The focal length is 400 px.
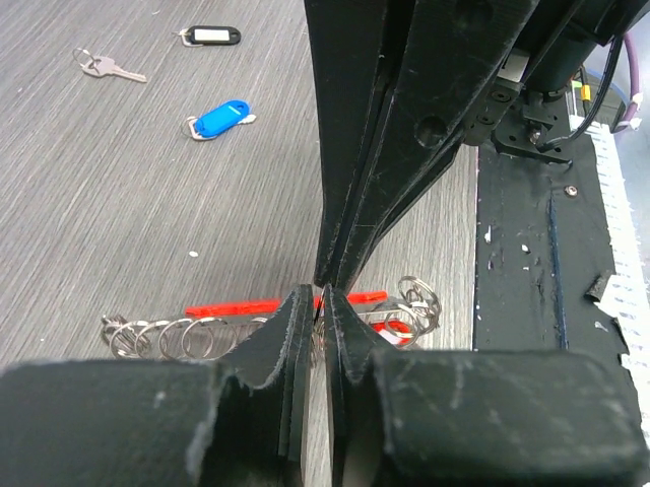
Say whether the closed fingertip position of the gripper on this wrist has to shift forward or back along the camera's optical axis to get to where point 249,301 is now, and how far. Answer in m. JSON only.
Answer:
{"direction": "forward", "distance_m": 0.098}

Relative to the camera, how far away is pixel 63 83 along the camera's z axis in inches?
12.45

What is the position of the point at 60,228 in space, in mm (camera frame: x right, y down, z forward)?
(-172, -11, 256)

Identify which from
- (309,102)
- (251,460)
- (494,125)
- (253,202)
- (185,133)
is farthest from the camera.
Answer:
(309,102)

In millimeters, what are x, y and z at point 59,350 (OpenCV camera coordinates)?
(-149, 59, 221)

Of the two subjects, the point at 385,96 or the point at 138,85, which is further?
the point at 138,85

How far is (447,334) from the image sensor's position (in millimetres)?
253

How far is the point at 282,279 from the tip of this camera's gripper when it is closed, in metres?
0.111

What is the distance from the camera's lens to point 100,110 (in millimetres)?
308

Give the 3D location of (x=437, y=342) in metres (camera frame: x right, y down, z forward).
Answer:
(0.070, 0.061, 0.250)

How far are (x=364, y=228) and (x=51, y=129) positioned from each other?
0.282 m

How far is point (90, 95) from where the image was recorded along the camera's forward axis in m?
0.313

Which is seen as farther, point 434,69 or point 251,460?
point 434,69

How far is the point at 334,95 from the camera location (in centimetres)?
11.1

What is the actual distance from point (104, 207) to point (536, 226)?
1.029ft

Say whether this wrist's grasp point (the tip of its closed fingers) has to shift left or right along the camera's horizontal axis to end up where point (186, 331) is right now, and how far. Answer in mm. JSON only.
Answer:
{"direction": "left", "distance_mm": 75}

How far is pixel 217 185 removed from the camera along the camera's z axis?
287 mm

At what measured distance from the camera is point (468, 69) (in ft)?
0.294

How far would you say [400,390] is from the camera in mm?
33

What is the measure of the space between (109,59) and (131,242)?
0.601ft

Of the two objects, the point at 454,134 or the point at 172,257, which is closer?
the point at 454,134

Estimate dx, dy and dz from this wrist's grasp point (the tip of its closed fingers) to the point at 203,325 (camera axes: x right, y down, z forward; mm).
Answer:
(-68, 28, 82)

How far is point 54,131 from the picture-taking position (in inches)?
11.53

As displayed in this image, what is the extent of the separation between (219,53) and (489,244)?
28.2 centimetres

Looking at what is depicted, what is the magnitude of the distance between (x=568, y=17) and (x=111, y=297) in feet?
0.829

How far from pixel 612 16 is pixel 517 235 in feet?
0.552

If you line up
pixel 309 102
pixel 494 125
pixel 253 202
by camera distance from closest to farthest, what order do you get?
pixel 494 125 → pixel 253 202 → pixel 309 102
